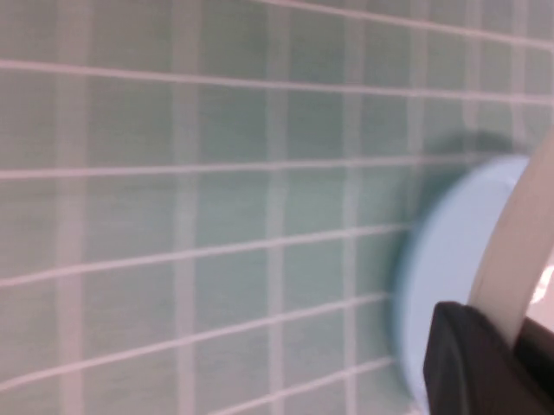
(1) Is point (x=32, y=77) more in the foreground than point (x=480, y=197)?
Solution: yes
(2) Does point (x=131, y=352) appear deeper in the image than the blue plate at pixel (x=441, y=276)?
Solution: no
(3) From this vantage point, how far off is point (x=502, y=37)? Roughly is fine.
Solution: ~351 mm
